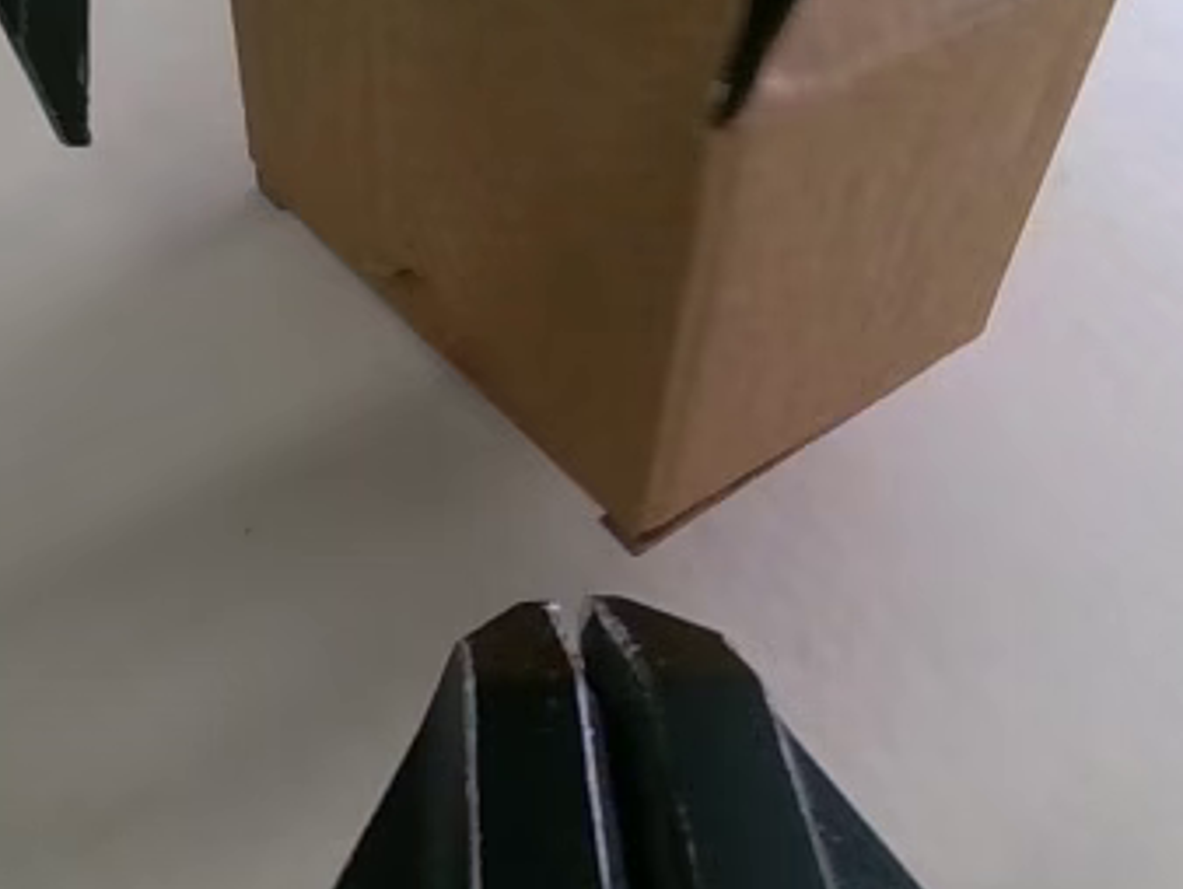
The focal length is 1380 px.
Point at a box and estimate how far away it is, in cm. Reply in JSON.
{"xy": [572, 12], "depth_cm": 14.2}
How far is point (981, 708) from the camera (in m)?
0.183
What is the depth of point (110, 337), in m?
0.208
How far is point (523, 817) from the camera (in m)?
0.069
